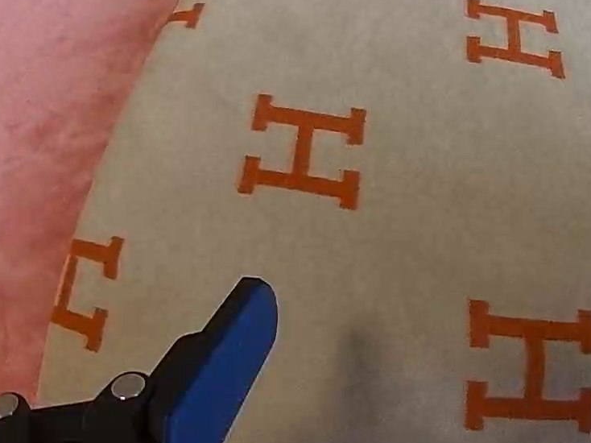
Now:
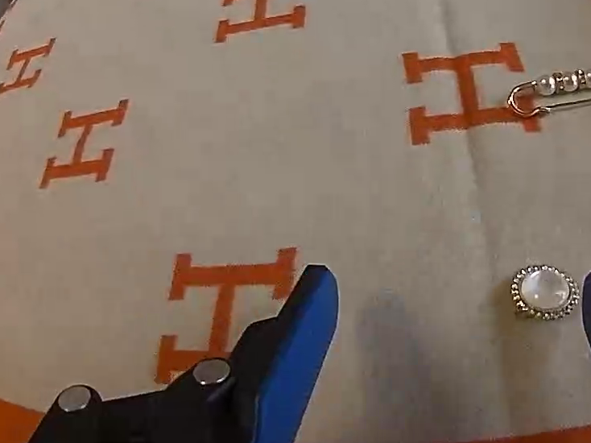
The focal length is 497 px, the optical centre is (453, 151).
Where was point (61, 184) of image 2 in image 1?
[517, 432]
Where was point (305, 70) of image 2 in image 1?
out of view
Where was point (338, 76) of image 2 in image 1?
out of view
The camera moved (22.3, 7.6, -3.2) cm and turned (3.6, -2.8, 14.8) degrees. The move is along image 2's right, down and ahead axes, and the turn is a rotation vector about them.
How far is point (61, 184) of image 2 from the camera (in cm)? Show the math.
In image 1: (517, 432)
Lens distortion: too large to triangulate
Depth by eye: about 16.7 cm
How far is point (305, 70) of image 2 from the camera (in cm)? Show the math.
In image 1: out of view, so can't triangulate
Depth by eye: about 19.3 cm
